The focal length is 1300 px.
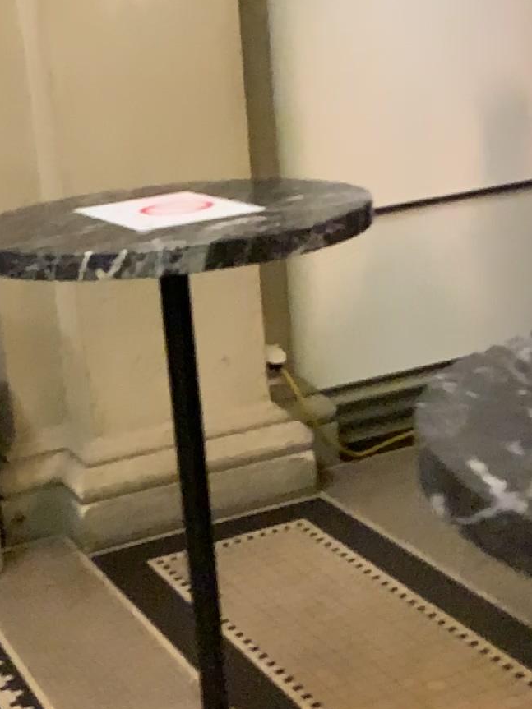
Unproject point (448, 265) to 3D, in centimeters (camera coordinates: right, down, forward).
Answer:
(60, -29, 432)

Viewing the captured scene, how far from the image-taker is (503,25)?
424 centimetres

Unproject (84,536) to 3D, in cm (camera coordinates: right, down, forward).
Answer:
(-51, 51, 360)

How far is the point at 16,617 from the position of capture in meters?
3.22

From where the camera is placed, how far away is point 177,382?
2.31 m

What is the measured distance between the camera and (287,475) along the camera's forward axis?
3.79 metres

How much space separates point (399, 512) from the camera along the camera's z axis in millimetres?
3631

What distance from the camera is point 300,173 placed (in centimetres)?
403

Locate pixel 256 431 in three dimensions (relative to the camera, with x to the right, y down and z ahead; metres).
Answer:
(-0.03, 0.23, 3.83)

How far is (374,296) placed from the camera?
4.22 meters

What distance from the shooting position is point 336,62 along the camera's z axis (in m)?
3.98

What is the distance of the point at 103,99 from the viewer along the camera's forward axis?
339 cm
